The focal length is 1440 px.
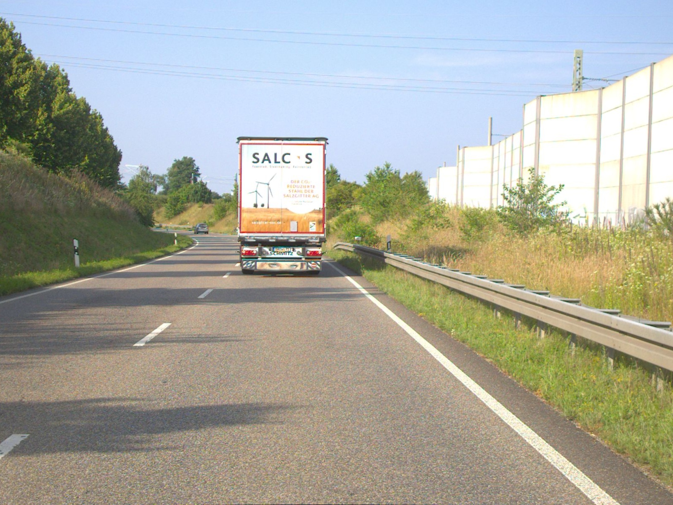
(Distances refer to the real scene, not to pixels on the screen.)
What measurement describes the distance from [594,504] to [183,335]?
11.7 meters

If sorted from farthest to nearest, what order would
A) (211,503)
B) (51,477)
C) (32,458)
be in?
1. (32,458)
2. (51,477)
3. (211,503)

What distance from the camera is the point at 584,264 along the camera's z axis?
27.1m

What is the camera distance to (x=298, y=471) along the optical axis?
29.2 ft

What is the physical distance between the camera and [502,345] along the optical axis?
17425 millimetres

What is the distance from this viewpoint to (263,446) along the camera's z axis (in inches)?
385

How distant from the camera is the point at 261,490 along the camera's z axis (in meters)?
8.30

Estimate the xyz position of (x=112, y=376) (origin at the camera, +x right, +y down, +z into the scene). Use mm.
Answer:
(-2194, 1207, 14063)

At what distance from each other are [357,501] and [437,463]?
4.75 feet

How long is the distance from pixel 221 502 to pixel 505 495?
158 centimetres

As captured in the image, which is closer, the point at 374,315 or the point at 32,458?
the point at 32,458

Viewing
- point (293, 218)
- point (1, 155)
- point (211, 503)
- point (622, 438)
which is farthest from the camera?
point (1, 155)

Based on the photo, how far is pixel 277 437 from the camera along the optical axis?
10203mm

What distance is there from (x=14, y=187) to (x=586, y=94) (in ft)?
81.6

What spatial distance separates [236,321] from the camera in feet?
72.4

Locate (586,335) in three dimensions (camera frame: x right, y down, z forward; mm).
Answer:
(2741, 907, 15871)

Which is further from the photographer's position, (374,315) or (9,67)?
(9,67)

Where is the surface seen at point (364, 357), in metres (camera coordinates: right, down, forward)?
(0.32, 1.19, 16.52)

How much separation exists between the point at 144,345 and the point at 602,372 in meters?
5.84

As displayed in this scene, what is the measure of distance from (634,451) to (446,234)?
49214 mm

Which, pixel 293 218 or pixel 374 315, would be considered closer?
pixel 374 315

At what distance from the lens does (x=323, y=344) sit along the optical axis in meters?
18.0

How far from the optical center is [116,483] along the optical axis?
8321 millimetres
